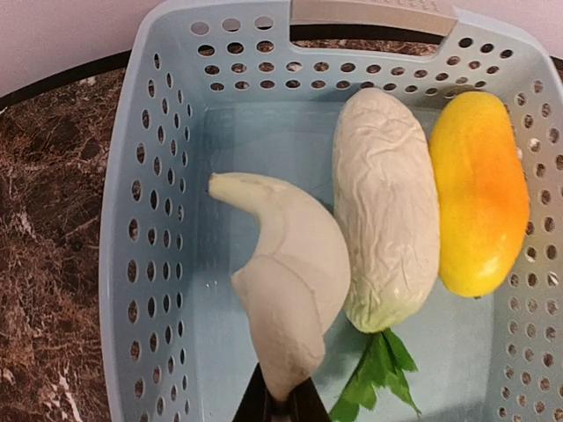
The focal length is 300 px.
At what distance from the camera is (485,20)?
0.104 meters

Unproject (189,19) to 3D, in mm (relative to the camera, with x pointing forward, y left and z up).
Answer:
(110, 37, 84)

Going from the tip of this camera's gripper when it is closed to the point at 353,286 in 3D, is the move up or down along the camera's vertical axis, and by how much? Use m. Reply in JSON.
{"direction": "up", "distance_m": 0.022}

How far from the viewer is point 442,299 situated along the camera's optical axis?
0.523 feet

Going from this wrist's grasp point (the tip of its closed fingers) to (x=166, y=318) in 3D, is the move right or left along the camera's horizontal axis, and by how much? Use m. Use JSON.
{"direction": "left", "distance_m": 0.050}

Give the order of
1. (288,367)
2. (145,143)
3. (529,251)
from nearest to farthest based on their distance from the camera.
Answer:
1. (288,367)
2. (145,143)
3. (529,251)

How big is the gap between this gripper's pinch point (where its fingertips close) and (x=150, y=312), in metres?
0.060

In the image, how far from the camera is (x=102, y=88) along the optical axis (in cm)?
19.5

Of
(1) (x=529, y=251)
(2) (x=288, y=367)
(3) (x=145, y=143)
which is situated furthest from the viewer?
(1) (x=529, y=251)

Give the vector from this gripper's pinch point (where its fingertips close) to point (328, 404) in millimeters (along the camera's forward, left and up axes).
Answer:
(56, -29, -58)

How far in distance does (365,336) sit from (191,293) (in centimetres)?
10.1

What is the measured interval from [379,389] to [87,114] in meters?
0.273

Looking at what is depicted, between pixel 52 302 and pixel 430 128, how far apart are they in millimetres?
288

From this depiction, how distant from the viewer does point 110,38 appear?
0.194 metres

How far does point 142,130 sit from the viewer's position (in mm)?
108

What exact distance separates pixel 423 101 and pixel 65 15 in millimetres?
271

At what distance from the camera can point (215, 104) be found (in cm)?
17.7

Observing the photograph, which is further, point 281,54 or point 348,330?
point 348,330

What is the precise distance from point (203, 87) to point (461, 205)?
0.497 feet

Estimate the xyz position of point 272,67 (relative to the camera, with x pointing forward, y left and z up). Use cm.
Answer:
(14.9, 0.1, 7.7)

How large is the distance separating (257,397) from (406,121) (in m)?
0.132

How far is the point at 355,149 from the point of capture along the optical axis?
5.14 inches

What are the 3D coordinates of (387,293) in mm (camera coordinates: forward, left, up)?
(119, -48, -34)

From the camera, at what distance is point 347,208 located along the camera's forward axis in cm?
13.0

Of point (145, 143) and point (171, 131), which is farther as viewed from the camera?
point (171, 131)

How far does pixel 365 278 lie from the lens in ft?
0.396

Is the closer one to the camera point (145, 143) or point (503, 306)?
point (145, 143)
